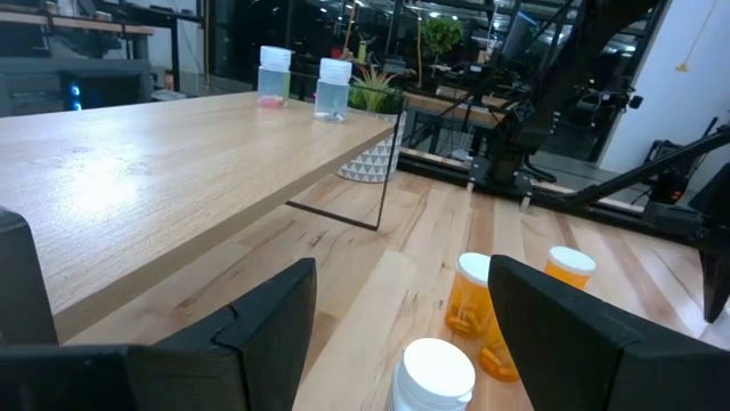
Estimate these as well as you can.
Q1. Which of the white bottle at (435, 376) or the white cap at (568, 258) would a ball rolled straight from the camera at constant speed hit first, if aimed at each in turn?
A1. the white bottle

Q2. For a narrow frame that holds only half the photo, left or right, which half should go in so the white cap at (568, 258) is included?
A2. right

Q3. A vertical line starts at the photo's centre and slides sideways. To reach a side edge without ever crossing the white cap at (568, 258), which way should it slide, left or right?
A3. left

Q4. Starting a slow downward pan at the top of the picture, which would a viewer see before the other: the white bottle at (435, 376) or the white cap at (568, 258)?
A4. the white cap

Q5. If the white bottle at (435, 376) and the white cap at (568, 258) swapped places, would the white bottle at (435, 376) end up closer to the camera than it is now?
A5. no

